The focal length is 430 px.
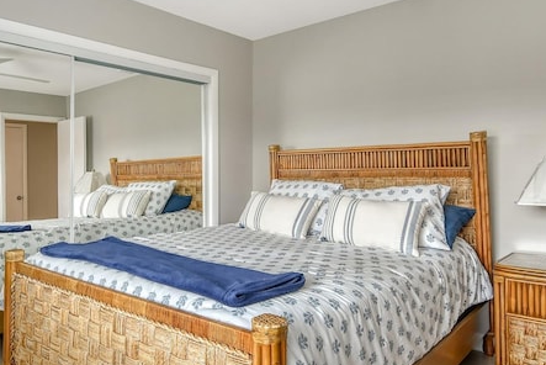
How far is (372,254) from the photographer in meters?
2.40

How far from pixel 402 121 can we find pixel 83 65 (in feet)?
7.56

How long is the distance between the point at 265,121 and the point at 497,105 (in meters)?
1.87

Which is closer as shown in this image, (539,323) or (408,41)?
(539,323)

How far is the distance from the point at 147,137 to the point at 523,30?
8.63 feet

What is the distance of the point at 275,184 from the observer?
3579mm

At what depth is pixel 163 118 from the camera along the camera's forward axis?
3.35 metres

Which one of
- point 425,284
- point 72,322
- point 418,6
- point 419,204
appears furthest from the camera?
point 418,6

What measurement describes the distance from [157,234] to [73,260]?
1149mm

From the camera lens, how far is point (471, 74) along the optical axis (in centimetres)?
303

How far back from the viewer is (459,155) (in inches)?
119

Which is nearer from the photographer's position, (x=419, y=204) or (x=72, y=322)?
(x=72, y=322)

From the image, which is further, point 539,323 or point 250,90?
point 250,90

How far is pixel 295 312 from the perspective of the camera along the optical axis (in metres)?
1.36

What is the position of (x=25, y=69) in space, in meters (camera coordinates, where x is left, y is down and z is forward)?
(1.51, -0.69, 2.46)

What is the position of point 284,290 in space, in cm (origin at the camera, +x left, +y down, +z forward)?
(-3, 37, 150)

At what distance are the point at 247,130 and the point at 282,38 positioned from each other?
885mm

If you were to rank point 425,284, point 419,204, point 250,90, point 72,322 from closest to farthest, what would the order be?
1. point 72,322
2. point 425,284
3. point 419,204
4. point 250,90

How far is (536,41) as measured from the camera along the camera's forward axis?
2829mm

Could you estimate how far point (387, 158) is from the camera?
130 inches

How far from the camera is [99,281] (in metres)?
1.66

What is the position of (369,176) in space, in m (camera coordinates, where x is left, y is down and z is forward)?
(-0.72, -0.04, 3.36)

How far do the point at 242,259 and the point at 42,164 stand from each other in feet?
5.05
